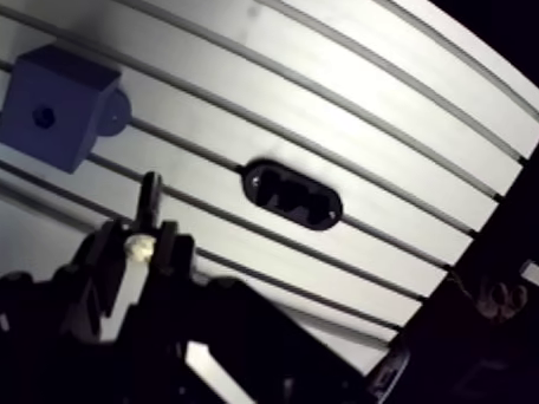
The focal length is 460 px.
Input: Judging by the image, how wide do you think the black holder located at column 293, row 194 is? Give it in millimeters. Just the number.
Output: 44
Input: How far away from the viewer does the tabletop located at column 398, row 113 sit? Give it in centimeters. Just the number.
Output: 39.8
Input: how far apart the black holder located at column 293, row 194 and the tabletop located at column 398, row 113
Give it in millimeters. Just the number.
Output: 126
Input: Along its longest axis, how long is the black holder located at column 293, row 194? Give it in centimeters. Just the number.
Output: 10.7
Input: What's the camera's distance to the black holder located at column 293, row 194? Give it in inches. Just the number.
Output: 16.5
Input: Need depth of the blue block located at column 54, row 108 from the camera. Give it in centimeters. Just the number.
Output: 33.4
